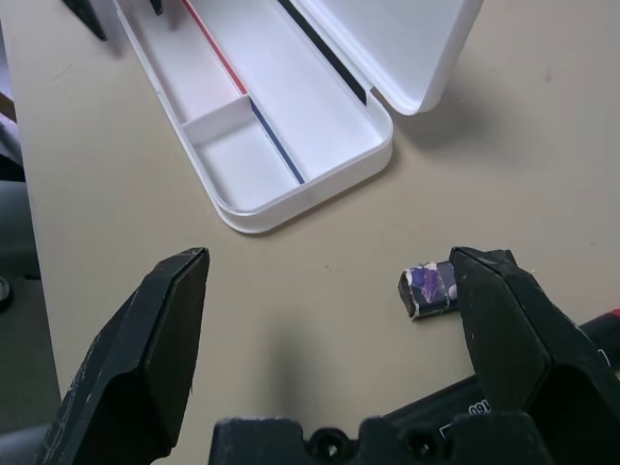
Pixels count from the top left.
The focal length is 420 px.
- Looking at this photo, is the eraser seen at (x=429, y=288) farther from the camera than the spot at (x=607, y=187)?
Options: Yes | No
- No
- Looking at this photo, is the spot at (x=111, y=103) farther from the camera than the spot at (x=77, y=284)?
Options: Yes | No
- Yes
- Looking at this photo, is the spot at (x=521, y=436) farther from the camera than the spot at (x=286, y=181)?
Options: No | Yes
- No
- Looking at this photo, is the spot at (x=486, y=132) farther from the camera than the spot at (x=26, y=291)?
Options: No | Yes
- No
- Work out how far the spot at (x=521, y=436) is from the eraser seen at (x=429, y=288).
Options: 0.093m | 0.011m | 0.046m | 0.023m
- 0.093m
